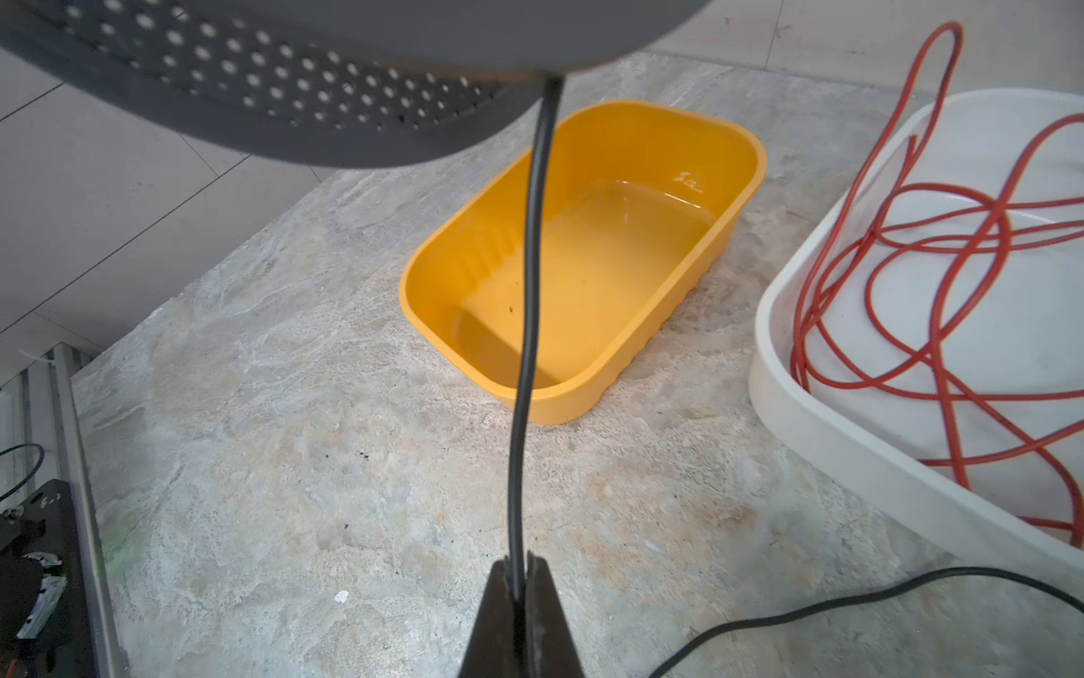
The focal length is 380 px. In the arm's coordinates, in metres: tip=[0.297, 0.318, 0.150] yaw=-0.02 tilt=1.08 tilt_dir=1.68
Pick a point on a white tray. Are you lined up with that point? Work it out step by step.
White tray: at (905, 431)
Spot straight below the gripper: (576, 615)
Offset right in the image ≈ 0.185 m
Offset up in the image ≈ 0.076 m
Image right, in the arm's axes = (cos(yaw), sin(yaw)) = (cos(-0.02), sin(-0.02)) = (1.000, -0.020)
Image up, in the arm's axes = (-sin(yaw), cos(yaw)) = (0.020, 1.000)
Move = offset right × image right + offset up × image up = 0.185 × (1.000, -0.020) + 0.076 × (0.020, 1.000) = (0.187, 0.072) m
Goal = tip + move = (0.297, 0.318) + (0.187, 0.072) = (0.484, 0.390) m
Length of the move = √(0.187² + 0.072²) = 0.200 m
Lined up (within 0.02 m)? 0.200 ≥ 0.02, so no
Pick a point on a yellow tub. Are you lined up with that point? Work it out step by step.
Yellow tub: at (656, 173)
Spot straight below the gripper: (576, 615)
Offset right in the image ≈ 0.096 m
Offset up in the image ≈ 0.292 m
Image right, in the arm's axes = (cos(yaw), sin(yaw)) = (cos(-0.02), sin(-0.02)) = (1.000, -0.020)
Image up, in the arm's axes = (-sin(yaw), cos(yaw)) = (0.020, 1.000)
Move = offset right × image right + offset up × image up = 0.096 × (1.000, -0.020) + 0.292 × (0.020, 1.000) = (0.102, 0.290) m
Goal = tip + move = (0.297, 0.318) + (0.102, 0.290) = (0.399, 0.608) m
Length of the move = √(0.102² + 0.290²) = 0.307 m
Lined up (within 0.02 m)? 0.307 ≥ 0.02, so no
